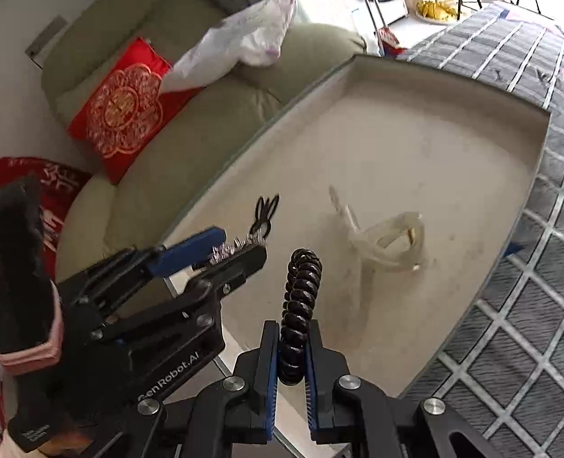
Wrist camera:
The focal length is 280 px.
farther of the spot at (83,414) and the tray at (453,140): the tray at (453,140)
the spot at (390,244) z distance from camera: 163 millimeters
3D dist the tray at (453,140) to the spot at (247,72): 524 millimeters
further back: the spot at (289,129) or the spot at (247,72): the spot at (247,72)
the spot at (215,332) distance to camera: 108 millimeters
